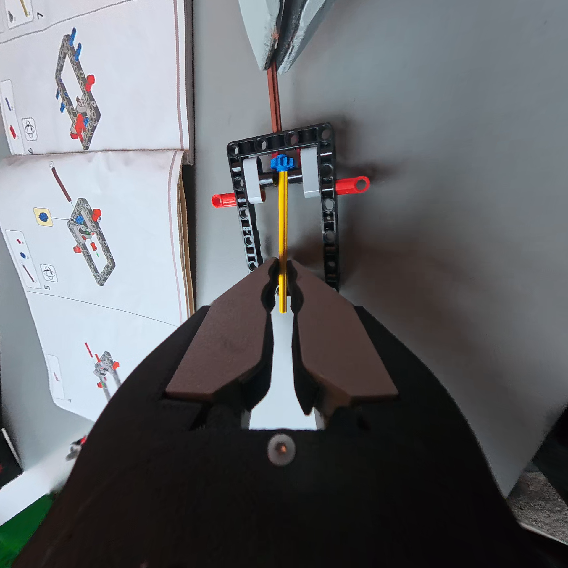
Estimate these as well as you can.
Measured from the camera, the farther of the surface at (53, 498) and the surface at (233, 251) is the surface at (53, 498).
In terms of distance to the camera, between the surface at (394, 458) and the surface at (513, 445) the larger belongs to the surface at (513, 445).
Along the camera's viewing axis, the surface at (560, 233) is 11.0 cm out.
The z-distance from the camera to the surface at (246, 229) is 14.2 cm.
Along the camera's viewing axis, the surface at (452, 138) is 11.6 cm out.
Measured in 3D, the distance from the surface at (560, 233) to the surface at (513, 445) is 11.6 cm.
